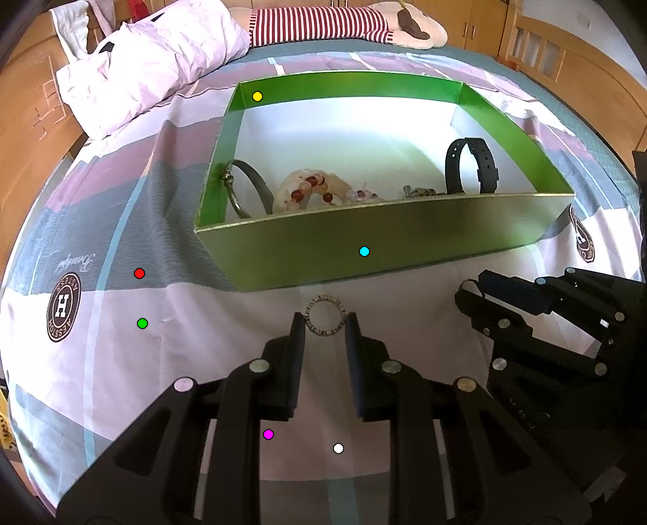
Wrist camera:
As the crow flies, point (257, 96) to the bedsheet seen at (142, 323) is 9.6 inches.
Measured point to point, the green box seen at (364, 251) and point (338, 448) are 4.6 inches apart.
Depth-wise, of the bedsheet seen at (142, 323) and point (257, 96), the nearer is the bedsheet seen at (142, 323).
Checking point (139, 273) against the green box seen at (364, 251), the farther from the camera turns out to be point (139, 273).
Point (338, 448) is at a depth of 4.3 inches.
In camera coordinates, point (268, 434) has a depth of 4.5 inches.
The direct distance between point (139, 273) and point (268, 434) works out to 6.4 inches.
